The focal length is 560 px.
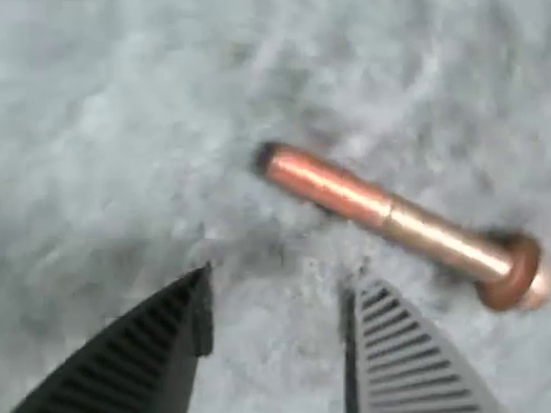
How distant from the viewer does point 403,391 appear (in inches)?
3.55

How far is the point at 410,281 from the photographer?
15.1cm

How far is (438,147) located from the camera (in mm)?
132

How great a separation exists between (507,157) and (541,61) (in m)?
0.023

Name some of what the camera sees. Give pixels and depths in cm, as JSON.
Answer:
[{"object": "bolt", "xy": [398, 225], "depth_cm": 13.7}]

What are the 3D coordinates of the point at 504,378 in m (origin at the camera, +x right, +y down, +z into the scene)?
(0.068, 0.051, 0.171)

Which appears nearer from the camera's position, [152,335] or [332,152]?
[152,335]

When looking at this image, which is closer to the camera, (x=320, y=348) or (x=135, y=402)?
(x=135, y=402)

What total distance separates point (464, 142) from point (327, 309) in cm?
5.6

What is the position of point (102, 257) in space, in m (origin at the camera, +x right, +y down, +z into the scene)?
(-0.043, 0.013, 0.136)

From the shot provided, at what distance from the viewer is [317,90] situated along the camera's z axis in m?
0.122

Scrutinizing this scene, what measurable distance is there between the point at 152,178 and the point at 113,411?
0.184 feet

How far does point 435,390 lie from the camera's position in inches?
3.55

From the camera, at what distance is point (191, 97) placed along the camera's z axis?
4.70 inches

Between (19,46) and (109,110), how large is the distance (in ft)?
0.071

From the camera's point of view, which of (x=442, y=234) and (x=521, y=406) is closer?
(x=442, y=234)

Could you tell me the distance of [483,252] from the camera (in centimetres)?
14.4

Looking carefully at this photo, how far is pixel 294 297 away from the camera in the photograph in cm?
14.9
